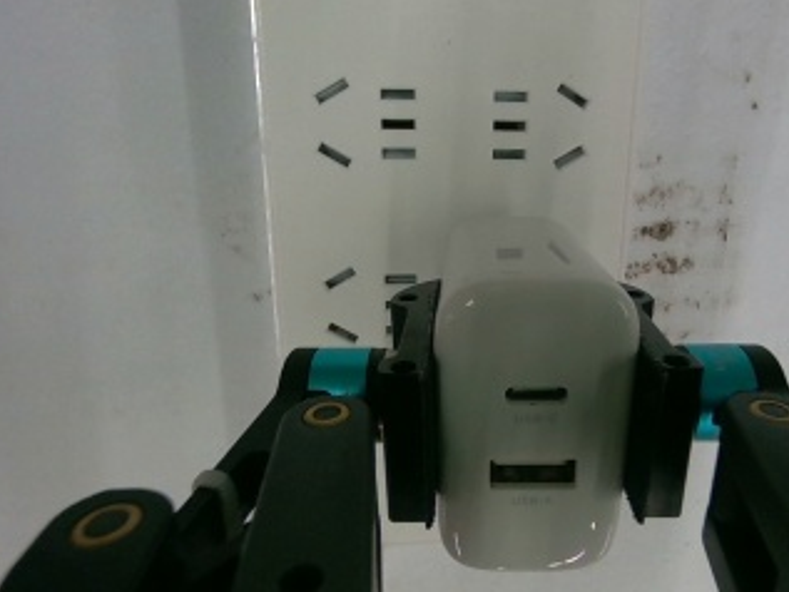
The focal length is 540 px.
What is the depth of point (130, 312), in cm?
15.3
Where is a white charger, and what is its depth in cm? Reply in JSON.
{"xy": [536, 322], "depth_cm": 7.8}
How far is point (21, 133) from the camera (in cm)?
13.9
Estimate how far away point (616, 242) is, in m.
0.133
